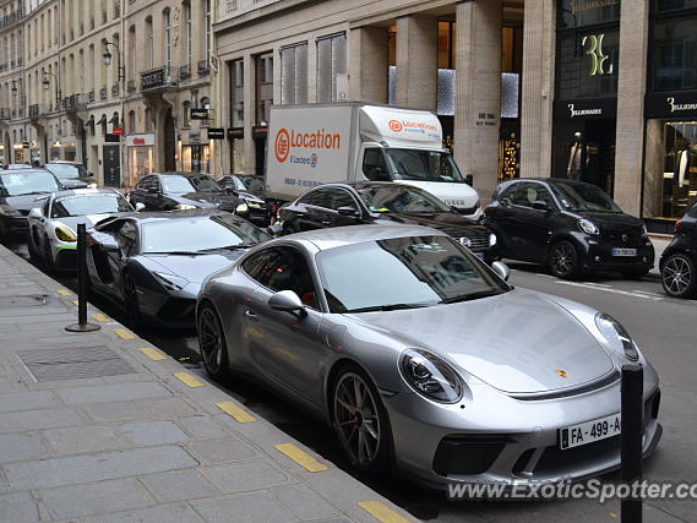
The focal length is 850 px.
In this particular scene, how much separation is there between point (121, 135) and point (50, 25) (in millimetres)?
22384

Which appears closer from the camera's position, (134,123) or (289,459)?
(289,459)

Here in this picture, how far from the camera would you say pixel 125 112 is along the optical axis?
5594 centimetres

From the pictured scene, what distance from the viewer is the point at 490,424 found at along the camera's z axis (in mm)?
4346

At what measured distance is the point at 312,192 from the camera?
51.7 feet

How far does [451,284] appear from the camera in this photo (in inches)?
236

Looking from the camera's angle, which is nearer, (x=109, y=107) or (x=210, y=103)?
(x=210, y=103)

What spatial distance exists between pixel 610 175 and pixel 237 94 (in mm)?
24906

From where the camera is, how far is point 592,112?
2225 centimetres

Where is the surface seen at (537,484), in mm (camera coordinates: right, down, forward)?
(963, 1138, 4353)

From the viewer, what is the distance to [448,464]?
4.42 metres

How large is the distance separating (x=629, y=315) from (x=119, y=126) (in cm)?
5063

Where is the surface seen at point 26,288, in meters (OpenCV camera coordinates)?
(-4.55, 0.38, 12.06)

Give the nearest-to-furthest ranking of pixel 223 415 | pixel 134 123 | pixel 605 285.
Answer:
pixel 223 415 → pixel 605 285 → pixel 134 123

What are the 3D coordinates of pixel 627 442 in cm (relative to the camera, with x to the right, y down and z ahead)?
(114, 74, 349)

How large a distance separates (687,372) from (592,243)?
663 cm

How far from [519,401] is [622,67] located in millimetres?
18511

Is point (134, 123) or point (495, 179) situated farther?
point (134, 123)

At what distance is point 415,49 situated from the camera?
29323mm

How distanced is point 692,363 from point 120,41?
54.1 meters

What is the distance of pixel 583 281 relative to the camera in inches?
561

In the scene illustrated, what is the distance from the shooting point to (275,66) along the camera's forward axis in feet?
127

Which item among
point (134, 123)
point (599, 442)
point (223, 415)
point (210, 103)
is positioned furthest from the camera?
point (134, 123)
